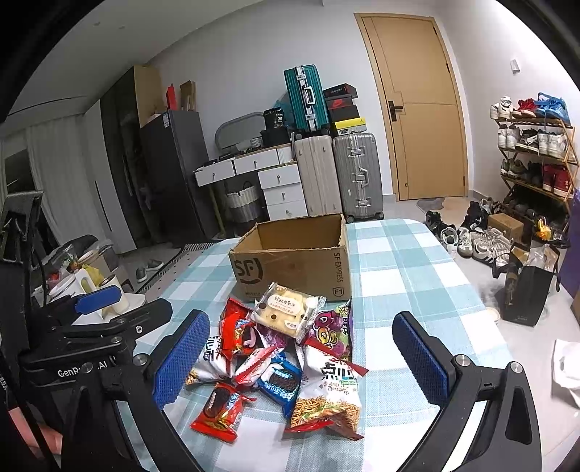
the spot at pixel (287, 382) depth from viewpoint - 0.23 meters.
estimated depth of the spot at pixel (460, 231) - 1.24 meters.
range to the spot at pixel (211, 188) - 2.06 meters.
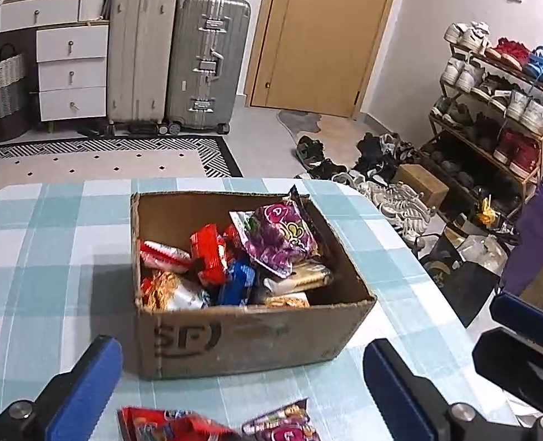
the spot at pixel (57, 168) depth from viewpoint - 1.28 meters.
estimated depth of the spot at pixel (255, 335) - 0.28 meters.
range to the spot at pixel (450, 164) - 1.63 meters.
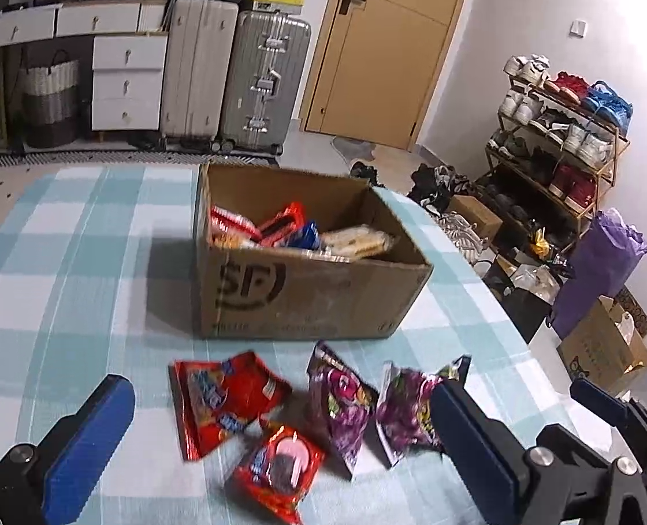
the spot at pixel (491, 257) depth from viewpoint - 1.70 meters.
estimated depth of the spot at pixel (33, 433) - 0.18 meters.
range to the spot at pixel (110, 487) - 0.18 meters.
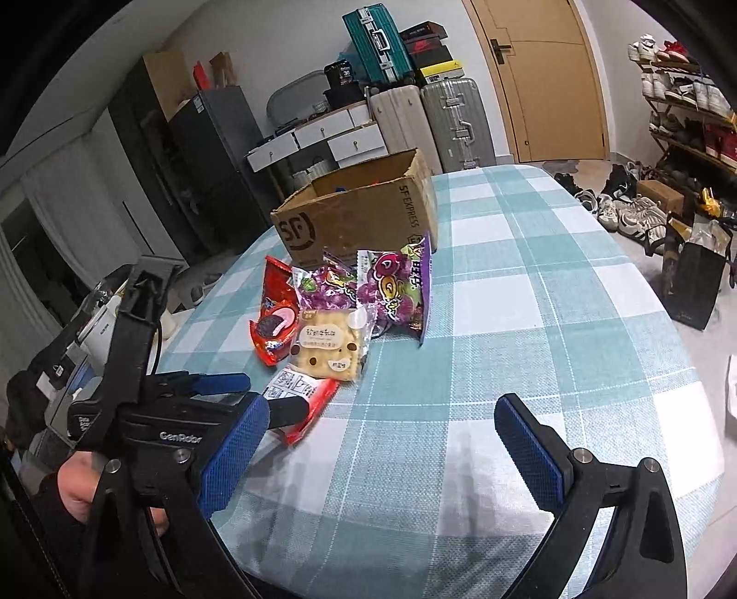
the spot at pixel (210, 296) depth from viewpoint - 0.52 meters.
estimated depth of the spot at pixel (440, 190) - 0.50 meters.
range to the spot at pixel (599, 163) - 1.54 meters.
